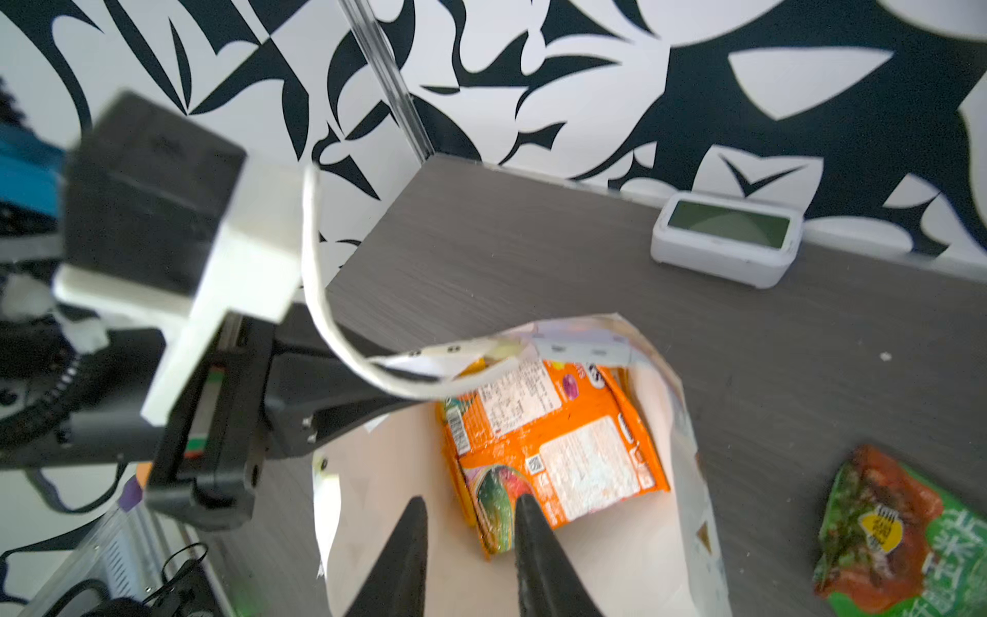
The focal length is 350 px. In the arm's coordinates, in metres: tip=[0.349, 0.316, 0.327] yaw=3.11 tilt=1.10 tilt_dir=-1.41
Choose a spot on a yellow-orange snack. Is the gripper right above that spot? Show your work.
Yellow-orange snack: pixel (546, 433)
Where the gripper would land: (580, 544)
Error right in the image ≈ -0.003 m
Error up in the image ≈ 0.067 m
Image right, in the arm's axes = (cos(yaw), sin(yaw)) = (cos(3.11), sin(3.11)) = (-1.000, 0.032)
Image up, in the arm's axes = (-sin(yaw), cos(yaw)) = (-0.032, -1.000)
Move = error right * image right + error up * image up = -0.003 * (-1.000, 0.032) + 0.067 * (-0.032, -1.000) = (0.001, -0.067) m
Goal = tip + move = (0.349, 0.316) + (0.001, -0.067) = (0.350, 0.249) m
Length of the move = sqrt(0.001^2 + (-0.067)^2) = 0.067 m
Lined up (within 0.02 m)? 0.067 >= 0.02, so no
